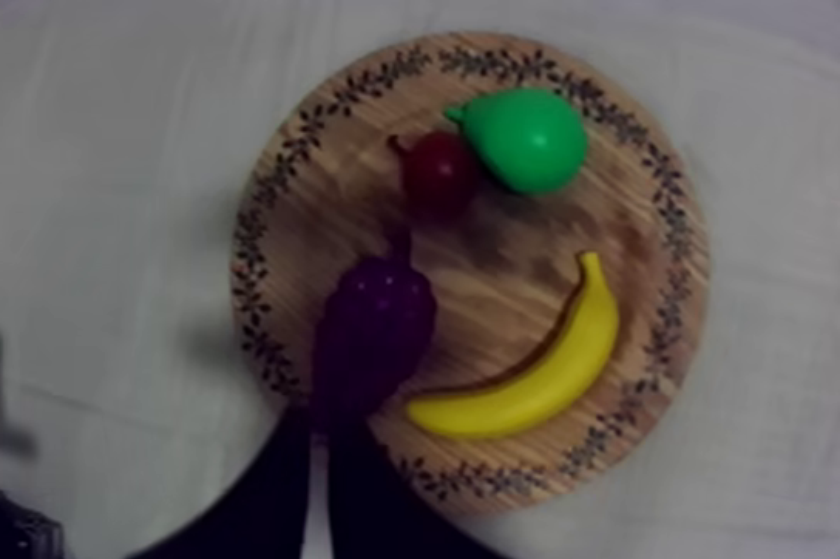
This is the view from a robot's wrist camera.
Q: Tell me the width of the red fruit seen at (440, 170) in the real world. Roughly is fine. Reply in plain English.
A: I'd estimate 5 cm.
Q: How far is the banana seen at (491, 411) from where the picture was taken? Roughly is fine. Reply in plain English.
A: Close to 33 cm.
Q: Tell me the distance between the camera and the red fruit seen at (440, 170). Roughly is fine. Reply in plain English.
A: I'd say 33 cm.
